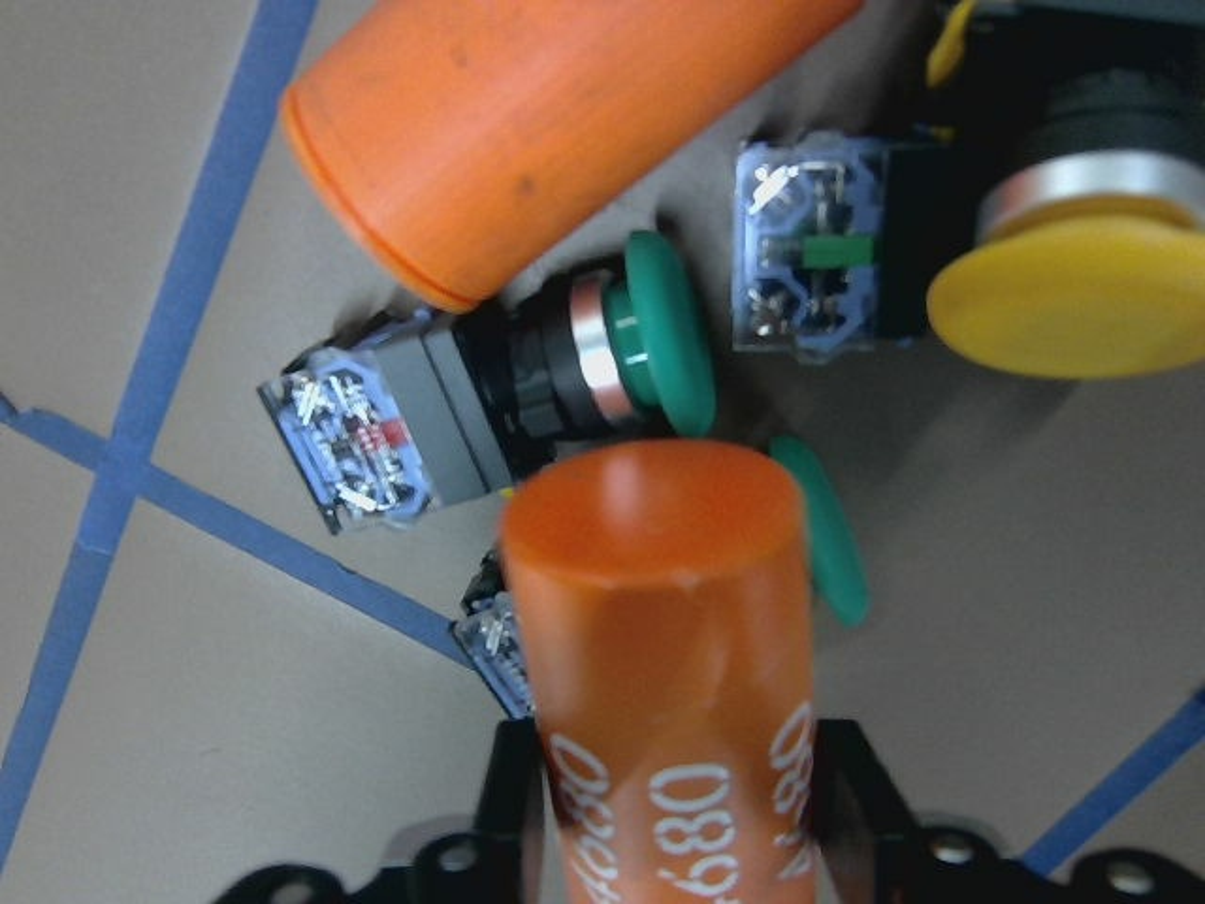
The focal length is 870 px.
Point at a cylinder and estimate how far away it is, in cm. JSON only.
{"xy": [654, 554], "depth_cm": 11.6}
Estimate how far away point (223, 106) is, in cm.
17.0
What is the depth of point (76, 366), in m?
0.194
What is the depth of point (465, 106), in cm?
12.3
